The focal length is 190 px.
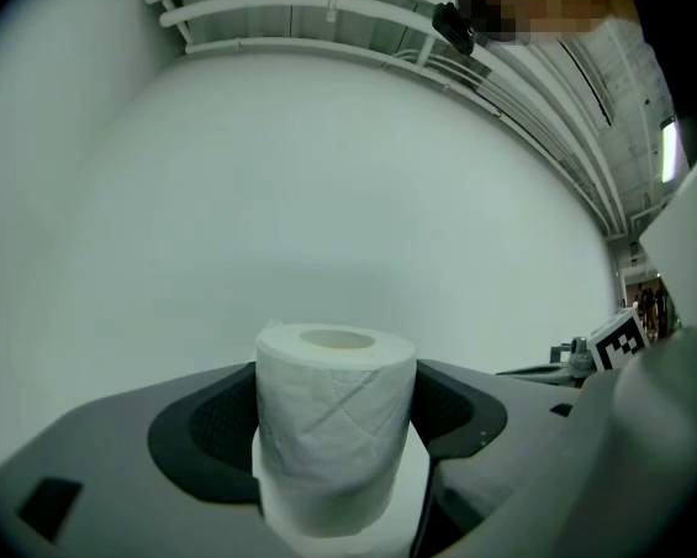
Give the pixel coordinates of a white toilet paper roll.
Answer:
(334, 438)

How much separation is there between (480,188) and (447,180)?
198mm

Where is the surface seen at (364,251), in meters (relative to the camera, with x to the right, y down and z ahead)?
(0.039, -0.067, 0.448)

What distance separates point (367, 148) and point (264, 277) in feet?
1.659

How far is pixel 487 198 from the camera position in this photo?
0.645 m

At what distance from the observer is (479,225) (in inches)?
23.13

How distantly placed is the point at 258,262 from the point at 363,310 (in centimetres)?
25.8

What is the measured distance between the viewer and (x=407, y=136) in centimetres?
59.5

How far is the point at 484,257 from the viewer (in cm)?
56.2

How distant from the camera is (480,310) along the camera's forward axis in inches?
20.28

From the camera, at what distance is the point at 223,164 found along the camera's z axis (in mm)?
399

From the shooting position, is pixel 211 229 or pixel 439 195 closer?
pixel 211 229

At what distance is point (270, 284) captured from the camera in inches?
14.89

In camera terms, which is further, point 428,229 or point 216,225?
point 428,229

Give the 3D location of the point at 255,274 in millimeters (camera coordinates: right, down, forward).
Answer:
(-200, -9, 373)

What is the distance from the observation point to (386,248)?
1.528 feet

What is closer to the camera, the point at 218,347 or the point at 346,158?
the point at 218,347

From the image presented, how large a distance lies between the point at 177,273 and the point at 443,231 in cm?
72.0
